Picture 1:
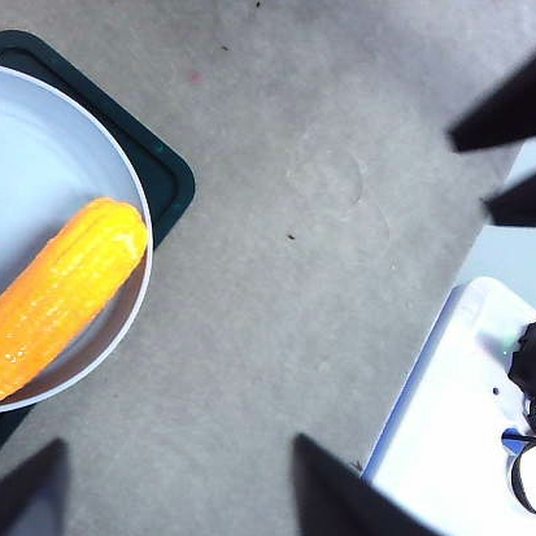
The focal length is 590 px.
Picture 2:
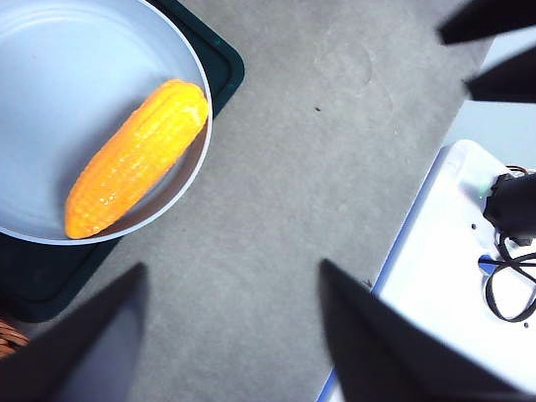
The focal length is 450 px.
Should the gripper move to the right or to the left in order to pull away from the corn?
right

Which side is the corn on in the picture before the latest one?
left

